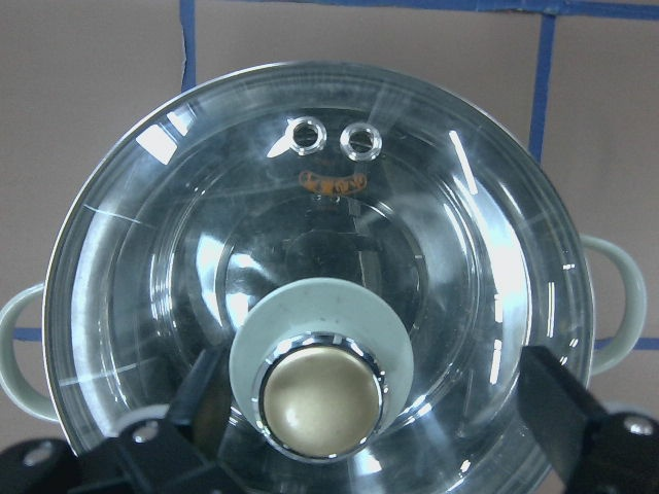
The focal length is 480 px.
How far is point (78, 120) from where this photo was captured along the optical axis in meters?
0.321

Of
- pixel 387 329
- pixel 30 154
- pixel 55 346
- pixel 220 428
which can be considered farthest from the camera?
pixel 30 154

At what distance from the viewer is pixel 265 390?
150mm

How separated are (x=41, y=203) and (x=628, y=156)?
1.337ft

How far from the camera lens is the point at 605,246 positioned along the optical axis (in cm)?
22.0

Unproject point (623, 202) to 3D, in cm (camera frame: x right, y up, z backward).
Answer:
(20.2, 3.1, -34.1)

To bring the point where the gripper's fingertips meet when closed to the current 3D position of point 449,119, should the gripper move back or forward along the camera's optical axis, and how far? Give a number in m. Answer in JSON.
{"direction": "forward", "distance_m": 0.039}

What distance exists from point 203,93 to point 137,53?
0.160m

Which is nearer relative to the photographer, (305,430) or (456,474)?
(305,430)

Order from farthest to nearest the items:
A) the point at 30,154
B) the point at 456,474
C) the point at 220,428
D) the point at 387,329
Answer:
1. the point at 30,154
2. the point at 456,474
3. the point at 387,329
4. the point at 220,428

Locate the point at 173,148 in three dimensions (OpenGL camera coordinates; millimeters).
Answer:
(-69, 41, -203)

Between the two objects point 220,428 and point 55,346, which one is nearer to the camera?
point 220,428

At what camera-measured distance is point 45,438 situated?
0.098 m

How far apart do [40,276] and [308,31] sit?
9.85 inches

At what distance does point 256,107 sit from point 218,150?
0.027 metres

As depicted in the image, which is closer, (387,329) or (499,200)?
(387,329)

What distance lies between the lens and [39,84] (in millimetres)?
317

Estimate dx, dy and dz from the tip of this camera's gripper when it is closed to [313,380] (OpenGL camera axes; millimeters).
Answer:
(-19, -3, 10)

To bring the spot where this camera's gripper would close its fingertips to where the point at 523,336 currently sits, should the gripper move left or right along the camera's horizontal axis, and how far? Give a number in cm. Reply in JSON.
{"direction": "right", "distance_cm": 7.7}

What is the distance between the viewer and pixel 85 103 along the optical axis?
32.0cm

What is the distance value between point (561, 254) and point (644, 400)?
9.39 inches

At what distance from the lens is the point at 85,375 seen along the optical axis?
211 millimetres

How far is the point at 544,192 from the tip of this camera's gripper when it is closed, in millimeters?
104

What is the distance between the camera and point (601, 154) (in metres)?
0.335

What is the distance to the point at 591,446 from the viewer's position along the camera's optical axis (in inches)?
4.09

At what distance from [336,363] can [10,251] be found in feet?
0.966

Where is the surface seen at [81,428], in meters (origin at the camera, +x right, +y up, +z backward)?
(-0.111, -0.080, -0.209)
